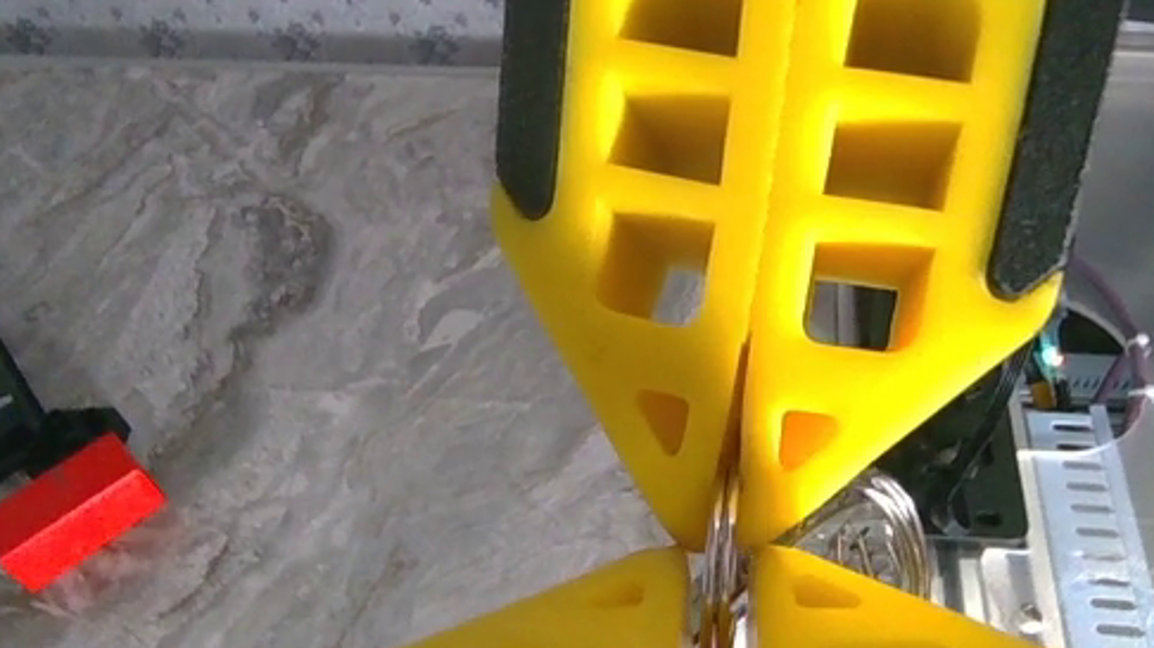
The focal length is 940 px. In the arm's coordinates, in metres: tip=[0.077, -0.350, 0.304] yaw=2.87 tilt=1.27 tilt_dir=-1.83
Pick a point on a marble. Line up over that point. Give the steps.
Marble: pixel (383, 418)
Spot straight below the gripper: (715, 603)
Offset right in the picture ≈ -0.171 m
Offset up in the picture ≈ 0.231 m
Picture right, in the arm's axes = (cos(yaw), sin(yaw)) = (cos(2.87), sin(2.87)) = (-0.963, 0.268)
Picture up, in the arm's axes = (-sin(yaw), cos(yaw)) = (-0.268, -0.963)
Move = offset right × picture right + offset up × picture up = -0.171 × (-0.963, 0.268) + 0.231 × (-0.268, -0.963) = (0.103, -0.268) m
Target = tip + move = (0.077, -0.350) + (0.103, -0.268) = (0.180, -0.618) m
Length of the move = √(0.103² + (-0.268)²) = 0.287 m
Lined up to begin with (within 0.02 m)? 0.287 ≥ 0.02, so no
